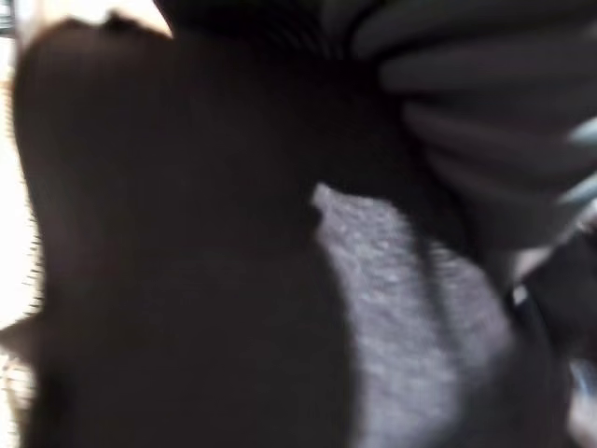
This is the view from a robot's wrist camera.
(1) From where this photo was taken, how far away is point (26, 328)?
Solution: 3.3 inches or so.
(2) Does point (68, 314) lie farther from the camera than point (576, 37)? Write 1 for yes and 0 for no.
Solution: 1
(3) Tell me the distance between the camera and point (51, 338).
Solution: Depth: 3.2 inches.
